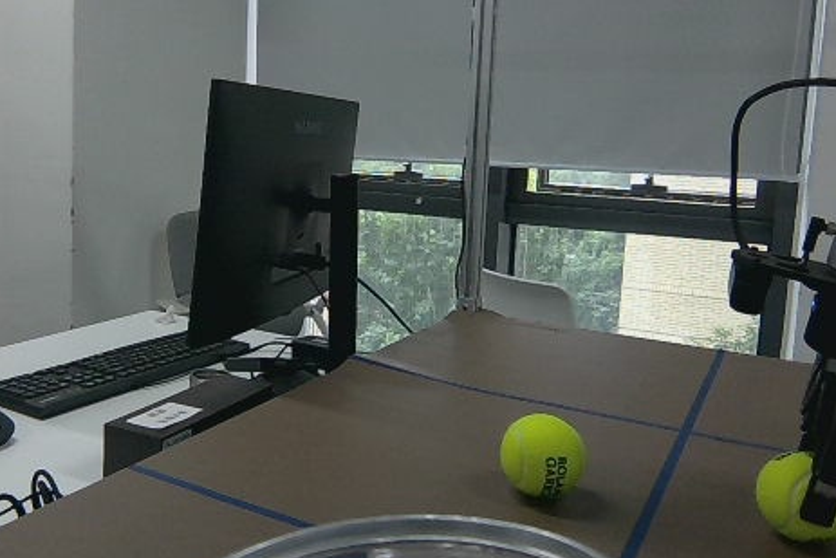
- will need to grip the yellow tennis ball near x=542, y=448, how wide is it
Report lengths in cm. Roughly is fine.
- Best guess: 7 centimeters.
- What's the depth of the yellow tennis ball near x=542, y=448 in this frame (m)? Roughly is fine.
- Its depth is about 0.68 meters.
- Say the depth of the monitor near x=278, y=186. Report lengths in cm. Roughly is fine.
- 113 centimeters or so.
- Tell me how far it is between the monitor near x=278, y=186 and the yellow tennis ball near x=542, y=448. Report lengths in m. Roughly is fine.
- Close to 0.56 meters.
